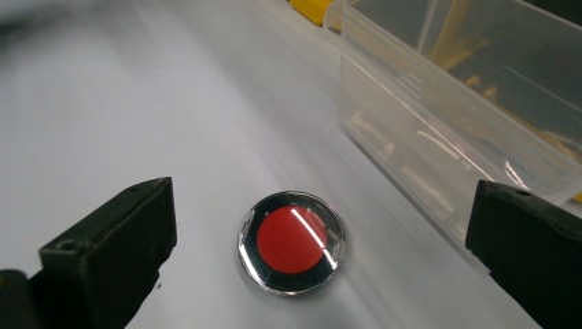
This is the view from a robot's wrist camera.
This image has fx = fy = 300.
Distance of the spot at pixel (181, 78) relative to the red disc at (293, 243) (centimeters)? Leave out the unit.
18.7
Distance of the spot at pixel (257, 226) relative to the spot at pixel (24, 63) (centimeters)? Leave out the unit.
30.7
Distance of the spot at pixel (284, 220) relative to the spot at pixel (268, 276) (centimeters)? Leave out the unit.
3.4
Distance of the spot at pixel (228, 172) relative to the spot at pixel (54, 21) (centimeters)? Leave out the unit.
31.8
